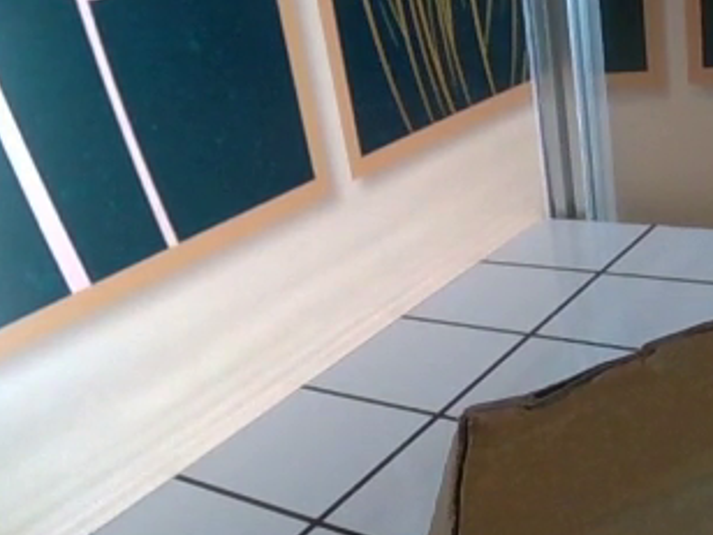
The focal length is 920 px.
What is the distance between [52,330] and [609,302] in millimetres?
335

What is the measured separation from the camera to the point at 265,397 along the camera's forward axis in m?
0.518

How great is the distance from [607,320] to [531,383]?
86mm

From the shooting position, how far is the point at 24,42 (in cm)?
40.0

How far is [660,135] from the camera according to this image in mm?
702

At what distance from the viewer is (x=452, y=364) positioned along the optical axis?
53.0 cm

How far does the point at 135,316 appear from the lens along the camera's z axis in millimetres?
449

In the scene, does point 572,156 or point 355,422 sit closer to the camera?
point 355,422

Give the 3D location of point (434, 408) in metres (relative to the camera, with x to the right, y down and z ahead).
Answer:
(0.042, 0.076, 0.487)

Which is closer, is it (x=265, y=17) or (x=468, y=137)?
(x=265, y=17)

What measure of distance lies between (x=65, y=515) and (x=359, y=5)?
1.084 ft

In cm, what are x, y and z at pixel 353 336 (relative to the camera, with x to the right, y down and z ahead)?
(-0.2, 4.4, 57.3)

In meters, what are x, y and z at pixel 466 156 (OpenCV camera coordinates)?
(0.079, -0.078, 0.654)

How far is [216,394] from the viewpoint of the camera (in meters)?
0.490

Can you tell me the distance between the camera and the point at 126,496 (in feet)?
1.474

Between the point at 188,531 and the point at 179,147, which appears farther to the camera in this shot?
the point at 179,147

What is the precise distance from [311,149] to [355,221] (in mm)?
57

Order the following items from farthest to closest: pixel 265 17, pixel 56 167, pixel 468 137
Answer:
pixel 468 137, pixel 265 17, pixel 56 167

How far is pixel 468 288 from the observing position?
2.091 feet

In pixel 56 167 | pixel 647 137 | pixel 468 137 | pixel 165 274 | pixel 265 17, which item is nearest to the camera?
pixel 56 167

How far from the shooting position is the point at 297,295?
1.748 feet

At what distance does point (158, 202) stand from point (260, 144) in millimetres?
74

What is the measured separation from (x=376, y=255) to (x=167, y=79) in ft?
0.607
